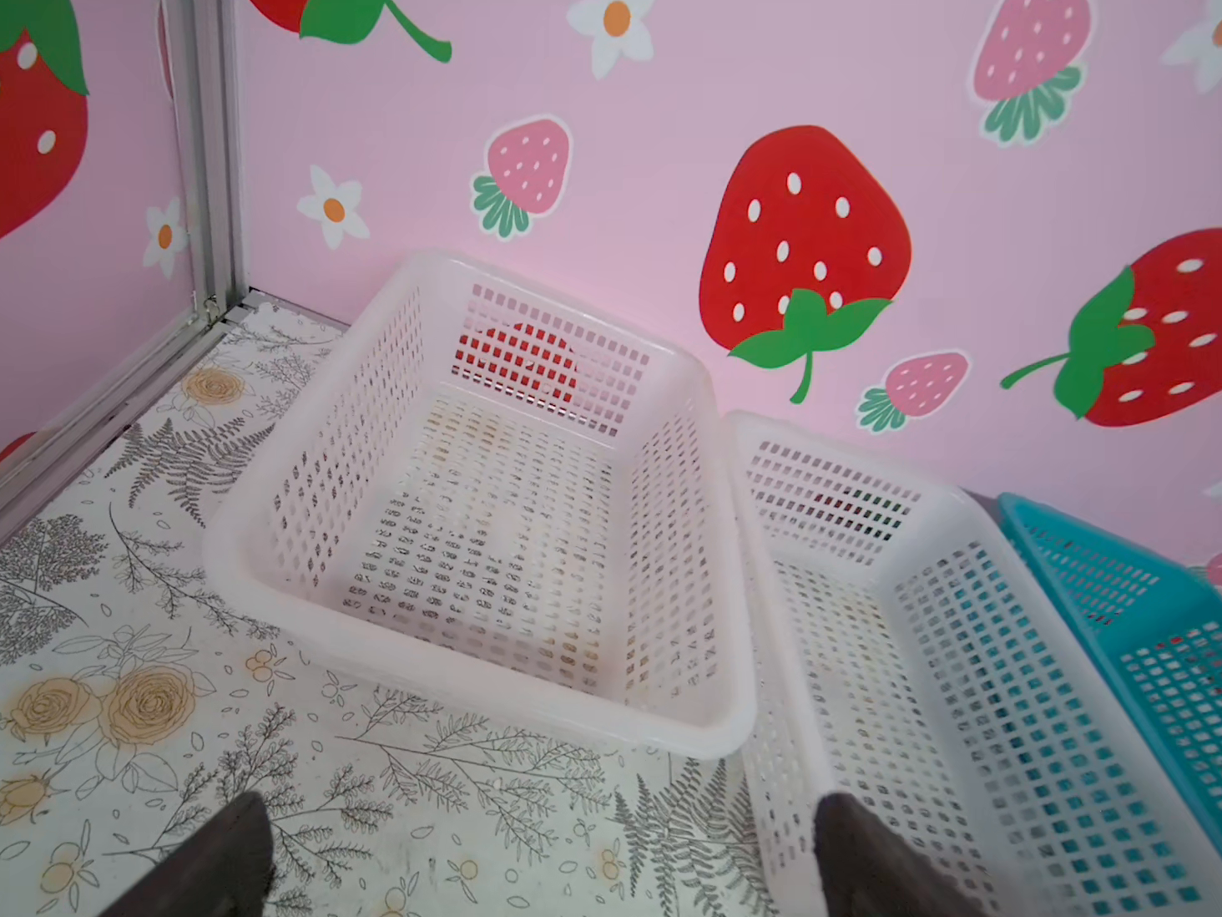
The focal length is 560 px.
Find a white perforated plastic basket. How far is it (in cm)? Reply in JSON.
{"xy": [472, 522], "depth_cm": 41.9}
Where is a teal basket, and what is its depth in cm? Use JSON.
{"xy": [1140, 615], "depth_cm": 57.4}
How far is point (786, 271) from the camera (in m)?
0.484
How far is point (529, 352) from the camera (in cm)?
49.7
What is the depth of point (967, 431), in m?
0.554
